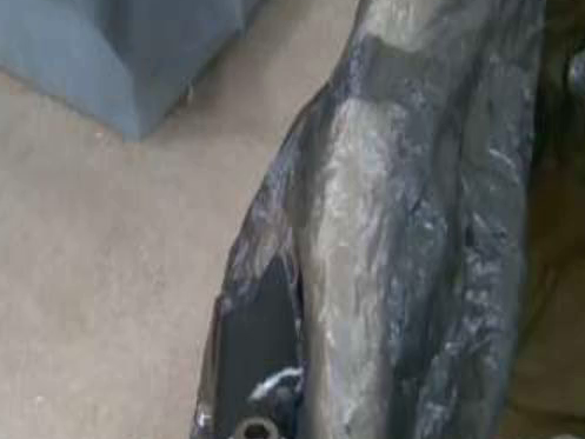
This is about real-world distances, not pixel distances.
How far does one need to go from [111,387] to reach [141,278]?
0.377 ft

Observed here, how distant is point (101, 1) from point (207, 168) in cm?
21.4

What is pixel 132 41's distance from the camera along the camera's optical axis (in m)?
0.63

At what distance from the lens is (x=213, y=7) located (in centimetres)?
64.3

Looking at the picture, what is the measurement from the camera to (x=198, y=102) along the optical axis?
817mm

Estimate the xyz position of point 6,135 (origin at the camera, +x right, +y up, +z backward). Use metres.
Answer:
(-0.386, 0.085, -0.765)

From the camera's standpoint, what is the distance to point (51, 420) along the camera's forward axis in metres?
0.54

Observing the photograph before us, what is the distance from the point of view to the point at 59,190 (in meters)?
0.72

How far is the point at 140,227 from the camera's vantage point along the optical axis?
27.08 inches

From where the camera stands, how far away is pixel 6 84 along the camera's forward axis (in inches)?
32.24

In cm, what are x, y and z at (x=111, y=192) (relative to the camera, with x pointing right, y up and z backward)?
(-22.7, 2.5, -71.8)

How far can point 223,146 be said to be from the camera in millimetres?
770

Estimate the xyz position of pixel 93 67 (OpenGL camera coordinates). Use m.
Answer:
(-0.249, 0.142, -0.725)

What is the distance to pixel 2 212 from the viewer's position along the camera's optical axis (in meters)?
0.69

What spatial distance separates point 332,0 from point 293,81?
0.575 ft

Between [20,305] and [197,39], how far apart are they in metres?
0.29
